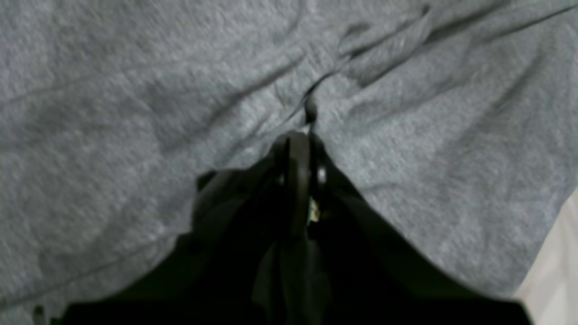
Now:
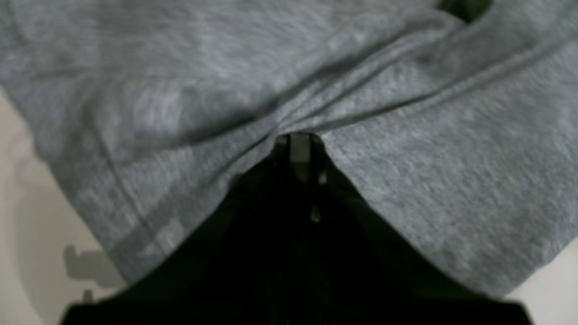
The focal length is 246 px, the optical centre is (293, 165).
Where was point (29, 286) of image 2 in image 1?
out of view
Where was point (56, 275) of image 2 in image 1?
out of view
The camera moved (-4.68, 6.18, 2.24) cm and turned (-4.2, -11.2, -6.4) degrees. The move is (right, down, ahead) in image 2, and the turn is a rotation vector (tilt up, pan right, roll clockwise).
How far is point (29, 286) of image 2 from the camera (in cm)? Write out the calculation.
Match in image 1: out of view, so can't triangulate
Estimated depth ≈ 11.0 cm
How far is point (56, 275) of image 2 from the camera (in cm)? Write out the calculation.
Match in image 1: out of view, so can't triangulate
Estimated depth ≈ 11.4 cm
